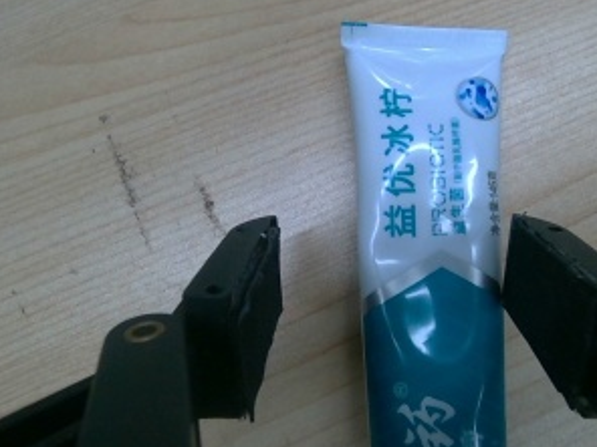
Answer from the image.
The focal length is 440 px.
The distance from the camera to the tube at (430, 244) is 10.5 cm.
The camera sees point (339, 204) at a depth of 12.6 cm.
The estimated depth of point (210, 19) from the camera is 13.5 cm.
